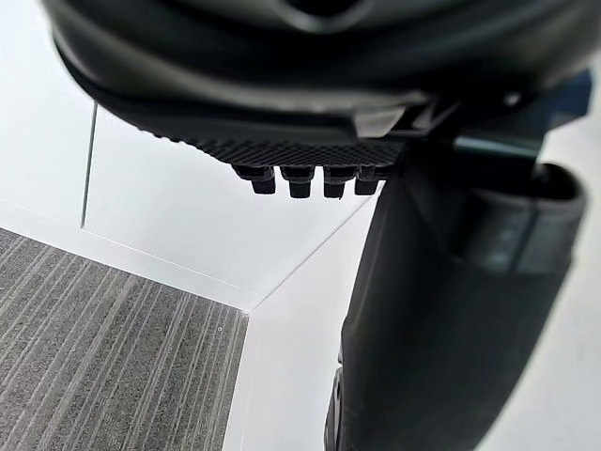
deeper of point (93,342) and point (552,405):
point (93,342)
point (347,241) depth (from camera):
46.6 cm
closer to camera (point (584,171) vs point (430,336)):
point (430,336)
